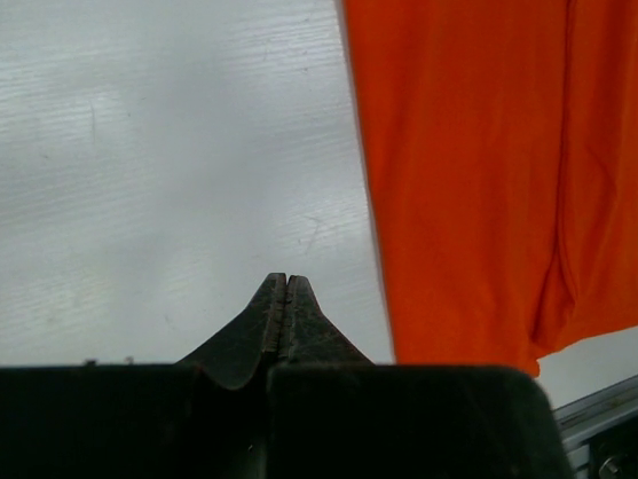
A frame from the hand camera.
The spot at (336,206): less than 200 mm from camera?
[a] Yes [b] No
[b] No
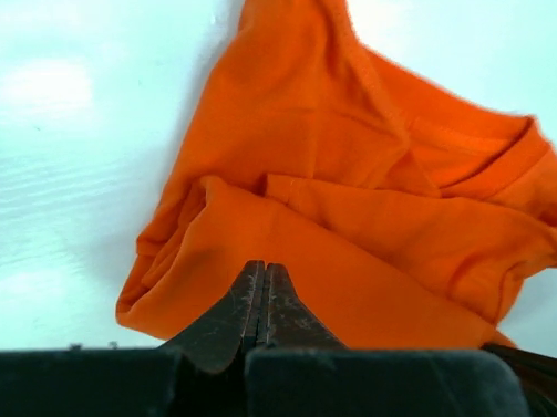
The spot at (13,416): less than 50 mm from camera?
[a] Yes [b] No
[a] Yes
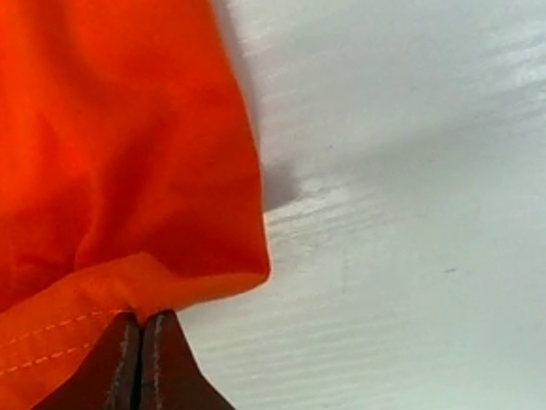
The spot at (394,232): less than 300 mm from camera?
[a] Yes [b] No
[a] Yes
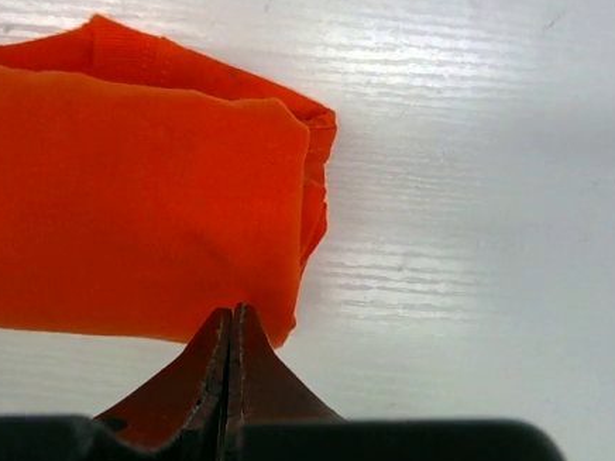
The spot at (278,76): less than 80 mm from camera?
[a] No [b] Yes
[a] No
